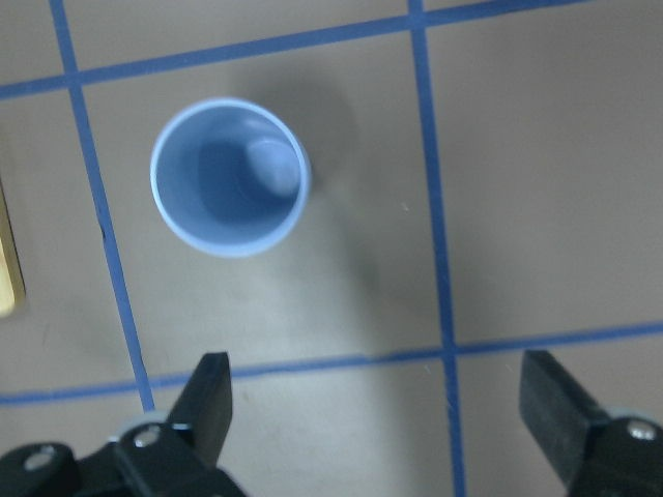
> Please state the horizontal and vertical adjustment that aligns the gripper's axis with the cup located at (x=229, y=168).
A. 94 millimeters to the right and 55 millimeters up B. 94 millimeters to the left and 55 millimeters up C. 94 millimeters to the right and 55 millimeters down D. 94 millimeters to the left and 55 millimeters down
B. 94 millimeters to the left and 55 millimeters up
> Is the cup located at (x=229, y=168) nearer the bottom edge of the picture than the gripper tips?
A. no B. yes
A. no
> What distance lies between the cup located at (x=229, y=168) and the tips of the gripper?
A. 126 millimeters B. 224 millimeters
B. 224 millimeters
